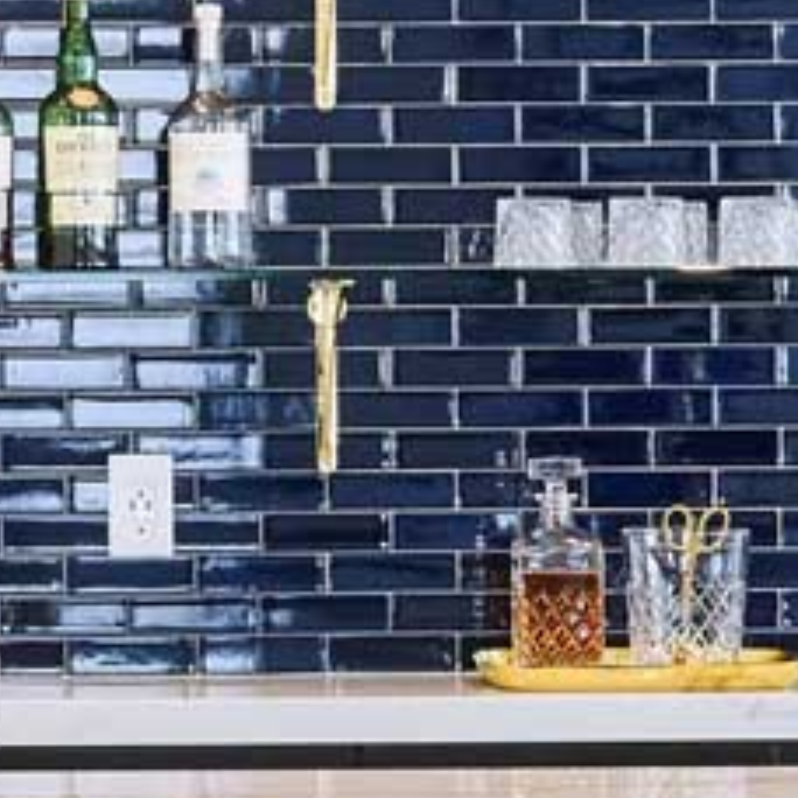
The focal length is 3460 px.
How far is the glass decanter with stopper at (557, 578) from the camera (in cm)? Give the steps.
Opposite edges: (558, 460), (557, 670)
True span ≈ 27.9 cm
Span in the image = √((558 - 557)² + (670 - 460)²) = 210 px
Depth = focal length × true span / span in the image = 3460 × 27.9 / 210 = 459.7 cm
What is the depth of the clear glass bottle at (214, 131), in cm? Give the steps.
Opposite edges: (210, 0), (208, 269)
True span ≈ 37.0 cm
Span in the image = √((210 - 208)² + (269 - 0)²) = 269 px
Depth = focal length × true span / span in the image = 3460 × 37.0 / 269 = 475.9 cm
